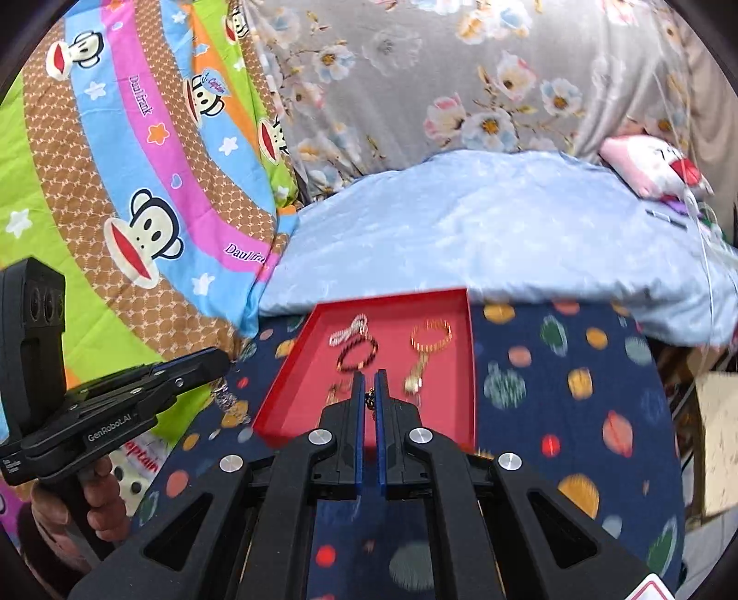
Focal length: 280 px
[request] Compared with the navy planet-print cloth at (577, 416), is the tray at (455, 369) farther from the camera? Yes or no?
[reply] Yes.
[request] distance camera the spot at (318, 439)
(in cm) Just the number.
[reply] 8
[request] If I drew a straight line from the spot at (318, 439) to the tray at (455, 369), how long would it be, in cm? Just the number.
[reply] 29
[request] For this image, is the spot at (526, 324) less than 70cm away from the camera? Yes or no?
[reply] Yes.
